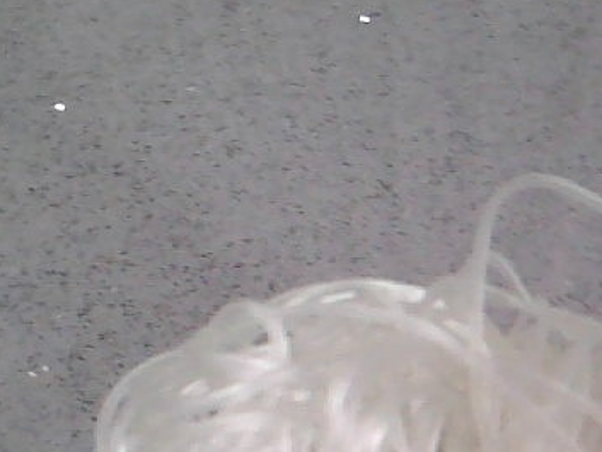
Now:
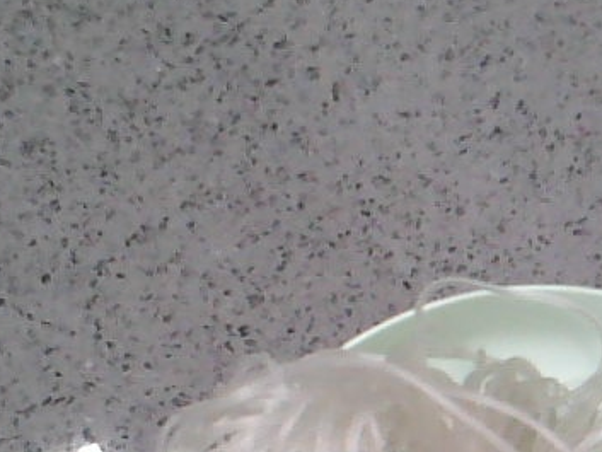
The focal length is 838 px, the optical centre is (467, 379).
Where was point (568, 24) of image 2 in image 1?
[402, 234]
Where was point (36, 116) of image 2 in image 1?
[109, 320]
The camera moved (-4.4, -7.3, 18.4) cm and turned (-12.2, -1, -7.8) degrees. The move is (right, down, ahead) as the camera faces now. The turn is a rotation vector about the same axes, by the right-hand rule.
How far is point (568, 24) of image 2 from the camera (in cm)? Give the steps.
In image 1: (402, 234)
Lens distortion: small
Corrected for the turn = (402, 234) rotated by (12.2, 1, 7.8) degrees = (447, 34)
Disparity in x = 447 - 568 = -121 px
Pixels from centre = 447 - 467 = -20 px
Depth = (focal length * move right - pixels from centre * move ahead) / disparity = (838 * (-4.4) - (-20) * 18.4) / (-121) = (-3687.2 - (-368)) / (-121) = -3319.2 / (-121) = 27.4 cm
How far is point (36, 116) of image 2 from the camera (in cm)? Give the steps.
In image 1: (109, 320)
Lens distortion: small
Corrected for the turn = (109, 320) rotated by (12.2, 1, 7.8) degrees = (135, 87)
Disparity in x = 135 - 36 = 99 px
Pixels from centre = 135 - 467 = -332 px
Depth = (focal length * move right - pixels from centre * move ahead) / disparity = (838 * (-4.4) - (-332) * 18.4) / 99 = (-3687.2 - (-6108.8)) / 99 = 2421.6 / 99 = 24.5 cm
